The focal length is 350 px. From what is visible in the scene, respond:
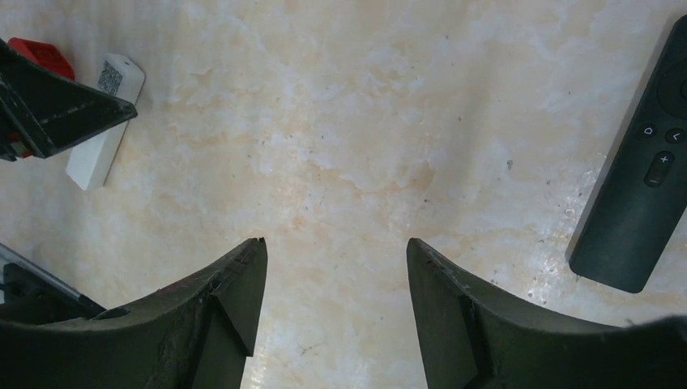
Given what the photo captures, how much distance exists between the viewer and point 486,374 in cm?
6.8

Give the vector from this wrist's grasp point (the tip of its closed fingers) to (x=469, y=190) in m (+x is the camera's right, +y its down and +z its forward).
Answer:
(0.091, -0.025, 0.093)

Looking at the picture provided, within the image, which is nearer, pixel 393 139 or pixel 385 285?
pixel 393 139

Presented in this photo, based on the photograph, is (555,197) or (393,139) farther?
(393,139)

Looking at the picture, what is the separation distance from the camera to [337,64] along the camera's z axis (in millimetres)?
263

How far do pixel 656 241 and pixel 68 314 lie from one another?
0.61m

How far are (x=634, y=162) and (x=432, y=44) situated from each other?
0.456 ft

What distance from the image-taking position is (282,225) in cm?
30.8

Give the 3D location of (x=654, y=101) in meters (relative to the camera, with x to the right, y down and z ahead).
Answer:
(0.168, -0.052, 0.188)

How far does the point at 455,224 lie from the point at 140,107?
0.32 meters

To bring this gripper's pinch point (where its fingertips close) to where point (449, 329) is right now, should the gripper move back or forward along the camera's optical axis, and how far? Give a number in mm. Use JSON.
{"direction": "back", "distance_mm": 58}

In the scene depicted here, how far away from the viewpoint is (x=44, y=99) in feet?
0.84

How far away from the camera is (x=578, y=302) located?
0.23m

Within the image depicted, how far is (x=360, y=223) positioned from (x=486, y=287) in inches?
7.36

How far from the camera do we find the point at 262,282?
0.467 feet

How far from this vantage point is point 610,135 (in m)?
0.20

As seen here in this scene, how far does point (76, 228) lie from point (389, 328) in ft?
1.31

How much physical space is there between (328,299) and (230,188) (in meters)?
0.13

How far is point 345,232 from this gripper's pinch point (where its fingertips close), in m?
0.14

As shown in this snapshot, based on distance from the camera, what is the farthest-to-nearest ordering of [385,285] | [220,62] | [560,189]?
[220,62]
[385,285]
[560,189]

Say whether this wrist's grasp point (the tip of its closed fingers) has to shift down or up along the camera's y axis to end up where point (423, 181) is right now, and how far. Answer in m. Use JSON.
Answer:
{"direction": "up", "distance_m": 0.032}

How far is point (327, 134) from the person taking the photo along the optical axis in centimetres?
27.6

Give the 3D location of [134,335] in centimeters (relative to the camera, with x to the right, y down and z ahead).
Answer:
(-3.3, 2.2, 5.5)

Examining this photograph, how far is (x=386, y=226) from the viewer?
0.886 ft

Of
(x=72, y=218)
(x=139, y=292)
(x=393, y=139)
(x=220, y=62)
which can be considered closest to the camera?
(x=393, y=139)

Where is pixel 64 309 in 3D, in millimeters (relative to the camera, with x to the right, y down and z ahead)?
(-365, 147, 452)
